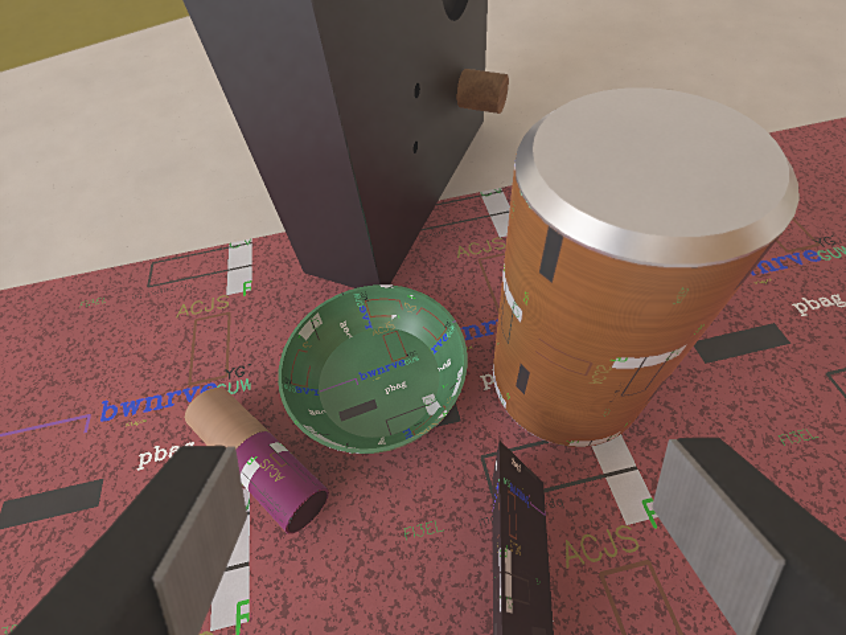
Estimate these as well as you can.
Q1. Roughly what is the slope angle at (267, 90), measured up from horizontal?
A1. about 90 deg

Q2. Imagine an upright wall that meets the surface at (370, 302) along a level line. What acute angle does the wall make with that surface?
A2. about 29 deg

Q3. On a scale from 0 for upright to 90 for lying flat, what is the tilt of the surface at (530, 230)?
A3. about 0 deg

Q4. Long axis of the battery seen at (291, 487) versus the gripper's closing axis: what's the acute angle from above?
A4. about 42 deg

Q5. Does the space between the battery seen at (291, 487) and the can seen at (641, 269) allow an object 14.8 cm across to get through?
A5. no

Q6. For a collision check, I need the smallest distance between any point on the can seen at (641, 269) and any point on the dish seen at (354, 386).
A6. about 1.2 cm

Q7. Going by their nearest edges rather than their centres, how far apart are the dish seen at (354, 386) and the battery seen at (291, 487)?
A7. about 1.1 cm

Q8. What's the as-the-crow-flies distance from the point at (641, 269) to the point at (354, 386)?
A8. about 14.5 cm

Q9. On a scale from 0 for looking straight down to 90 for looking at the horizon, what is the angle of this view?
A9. about 35 deg

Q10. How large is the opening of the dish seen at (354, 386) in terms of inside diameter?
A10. about 8.0 cm

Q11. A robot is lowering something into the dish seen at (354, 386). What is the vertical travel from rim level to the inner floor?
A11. about 1.9 cm

